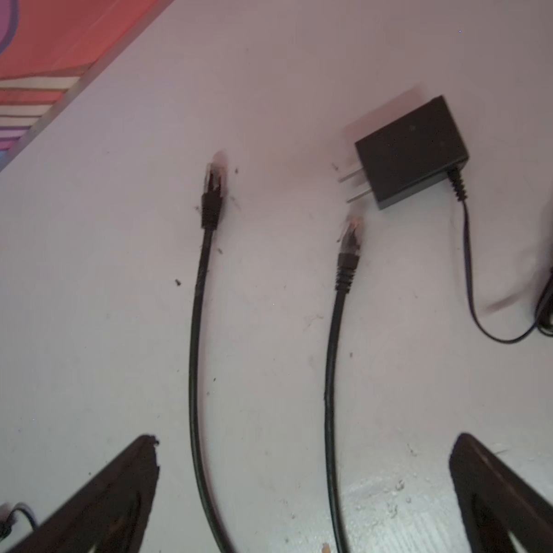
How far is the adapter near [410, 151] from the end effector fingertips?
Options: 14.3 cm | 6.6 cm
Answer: 14.3 cm
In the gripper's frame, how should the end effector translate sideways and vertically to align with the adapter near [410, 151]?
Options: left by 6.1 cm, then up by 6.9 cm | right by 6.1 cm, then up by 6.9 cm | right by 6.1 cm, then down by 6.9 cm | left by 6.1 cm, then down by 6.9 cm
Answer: right by 6.1 cm, then up by 6.9 cm
